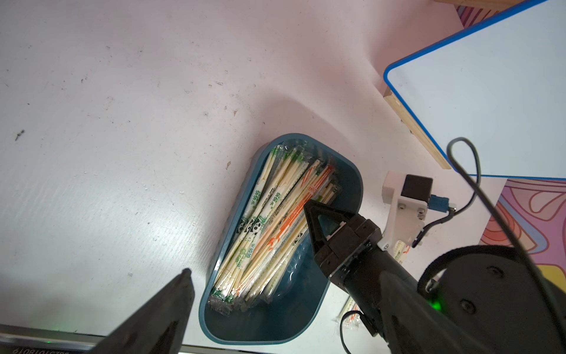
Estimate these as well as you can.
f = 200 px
| end effector line-up move for the shallow teal-blue plastic storage box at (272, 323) | Left: 1.6 centimeters, then down: 21.2 centimeters. |
| the shallow teal-blue plastic storage box offset from the jaw tips along pointing direction | 9.7 centimeters. |
